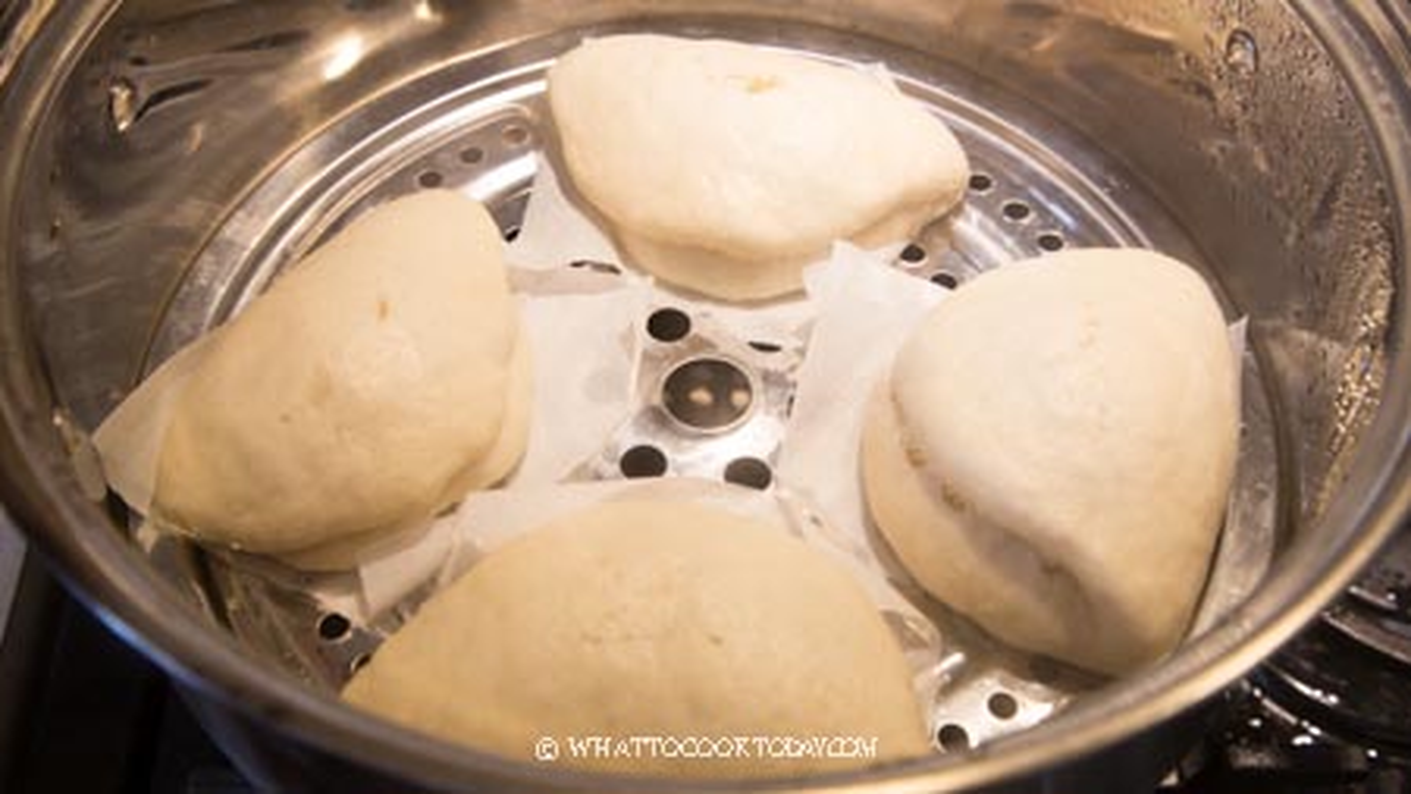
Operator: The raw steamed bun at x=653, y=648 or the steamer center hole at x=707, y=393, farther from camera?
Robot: the steamer center hole
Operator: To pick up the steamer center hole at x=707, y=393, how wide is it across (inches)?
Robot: about 0.8 inches
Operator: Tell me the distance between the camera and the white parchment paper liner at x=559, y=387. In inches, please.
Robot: about 16.0 inches
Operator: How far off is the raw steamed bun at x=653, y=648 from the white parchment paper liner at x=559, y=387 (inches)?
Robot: about 3.1 inches
